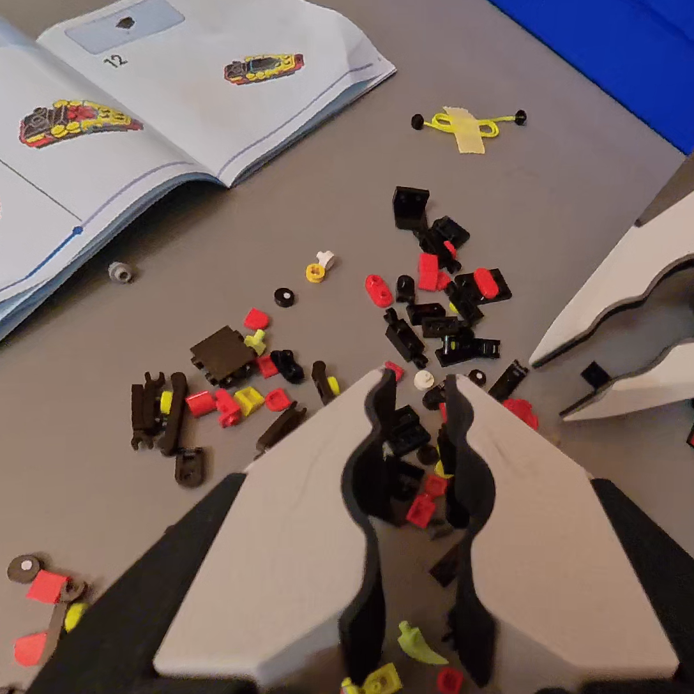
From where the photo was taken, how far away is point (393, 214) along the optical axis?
0.259 metres

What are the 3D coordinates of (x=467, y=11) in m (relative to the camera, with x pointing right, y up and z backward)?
(0.083, 0.213, -0.364)

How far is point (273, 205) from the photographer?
249mm

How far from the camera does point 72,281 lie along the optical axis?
0.213 m

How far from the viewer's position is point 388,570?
17.0cm

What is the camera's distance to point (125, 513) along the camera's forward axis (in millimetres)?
171

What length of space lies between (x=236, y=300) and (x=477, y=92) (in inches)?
8.13

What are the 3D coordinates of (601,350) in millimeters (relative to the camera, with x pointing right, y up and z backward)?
(125, -2, -237)

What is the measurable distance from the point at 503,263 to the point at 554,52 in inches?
7.80

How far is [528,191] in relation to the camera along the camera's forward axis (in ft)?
0.940

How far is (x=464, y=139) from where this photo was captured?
11.63 inches

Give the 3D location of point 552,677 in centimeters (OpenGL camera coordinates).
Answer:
(2.6, -4.2, -5.6)

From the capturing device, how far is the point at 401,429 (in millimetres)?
196

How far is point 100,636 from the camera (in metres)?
0.068
